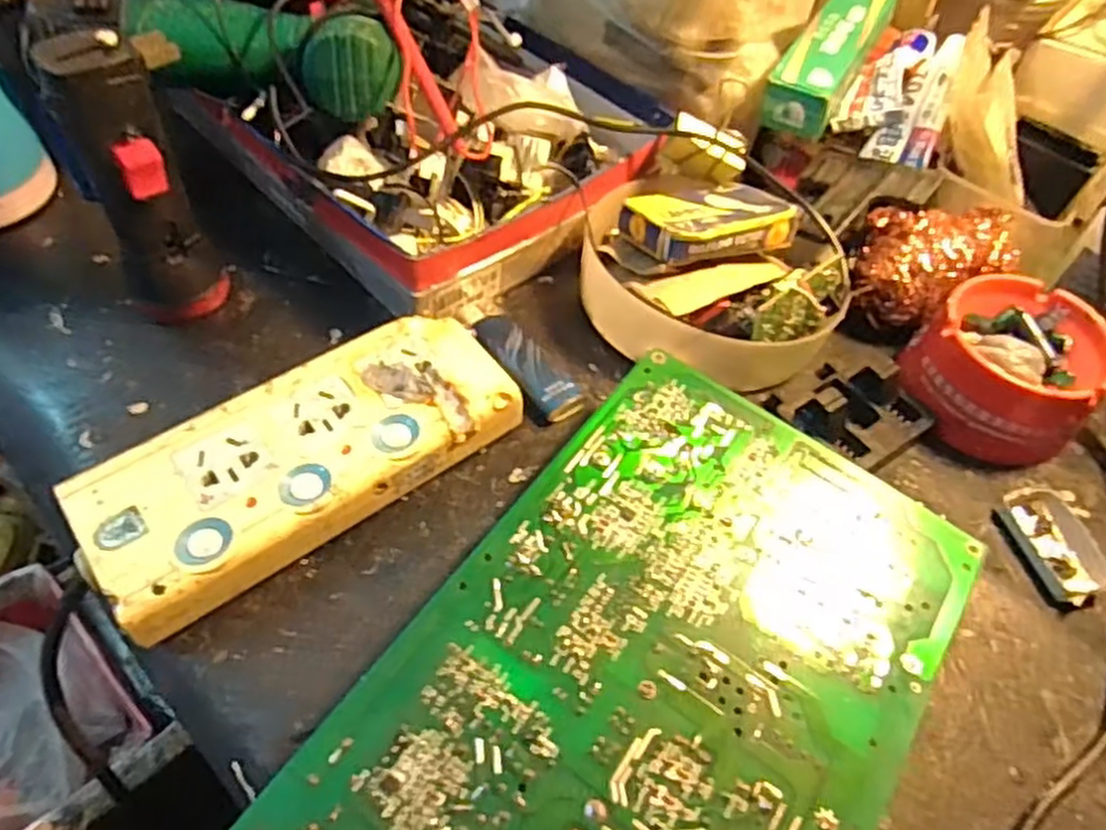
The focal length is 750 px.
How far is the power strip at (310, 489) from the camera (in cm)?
31.7
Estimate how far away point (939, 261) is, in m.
0.366
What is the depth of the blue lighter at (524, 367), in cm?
36.7
